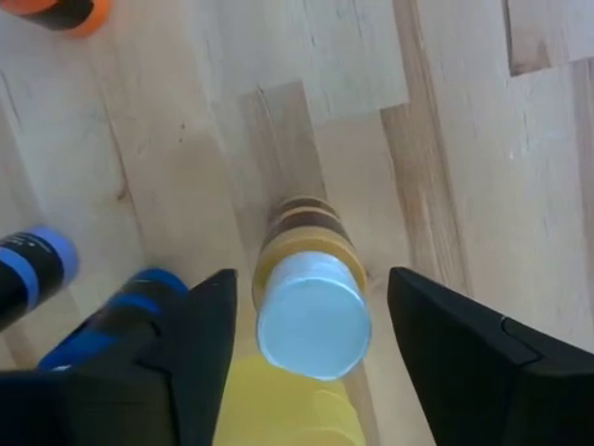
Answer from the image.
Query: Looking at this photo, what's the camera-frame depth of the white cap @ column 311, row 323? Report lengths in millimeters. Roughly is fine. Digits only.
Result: 90
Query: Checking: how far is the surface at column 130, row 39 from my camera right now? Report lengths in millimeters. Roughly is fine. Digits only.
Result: 170
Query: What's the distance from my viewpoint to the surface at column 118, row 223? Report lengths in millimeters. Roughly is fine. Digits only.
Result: 189
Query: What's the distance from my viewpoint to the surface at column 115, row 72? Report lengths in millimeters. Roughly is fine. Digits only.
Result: 173
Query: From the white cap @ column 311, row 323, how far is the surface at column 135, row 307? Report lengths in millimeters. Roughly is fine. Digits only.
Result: 93
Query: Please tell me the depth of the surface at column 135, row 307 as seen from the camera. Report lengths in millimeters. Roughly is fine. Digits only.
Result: 154
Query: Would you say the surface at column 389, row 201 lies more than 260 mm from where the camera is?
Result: Nope.
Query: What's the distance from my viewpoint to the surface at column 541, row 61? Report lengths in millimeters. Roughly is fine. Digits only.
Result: 172
